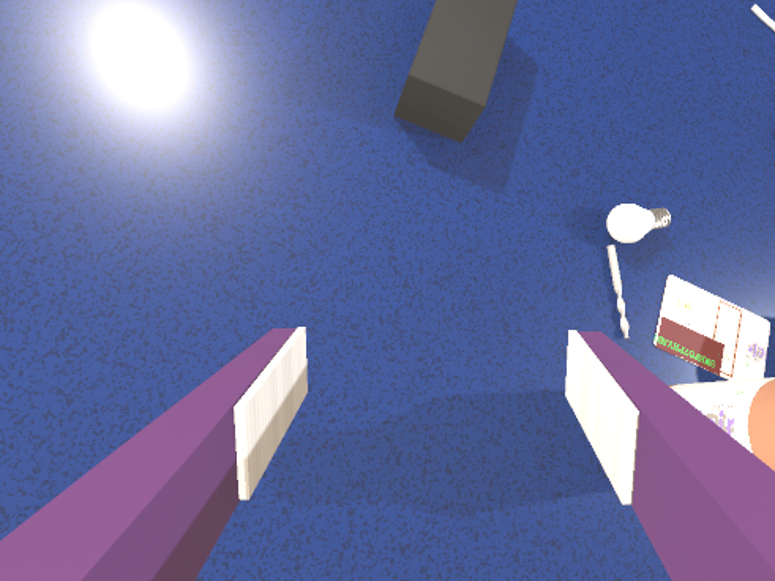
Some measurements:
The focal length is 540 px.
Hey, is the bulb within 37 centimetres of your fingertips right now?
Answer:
Yes
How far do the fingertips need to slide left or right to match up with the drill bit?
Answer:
Right by 12.0 centimetres
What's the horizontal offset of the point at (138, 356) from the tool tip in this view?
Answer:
Left by 15.6 centimetres
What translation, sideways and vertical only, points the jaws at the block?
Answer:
Right by 1.3 centimetres; up by 11.2 centimetres
